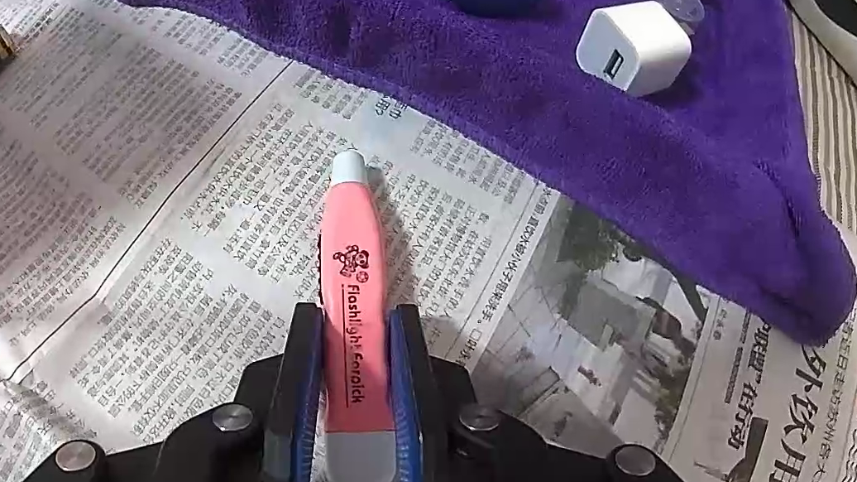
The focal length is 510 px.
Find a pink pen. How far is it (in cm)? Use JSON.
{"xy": [361, 428], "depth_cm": 10.8}
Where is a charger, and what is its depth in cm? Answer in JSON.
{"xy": [632, 46], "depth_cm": 13.7}
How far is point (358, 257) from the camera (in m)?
0.126
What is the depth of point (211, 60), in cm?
17.2
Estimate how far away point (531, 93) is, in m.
0.125
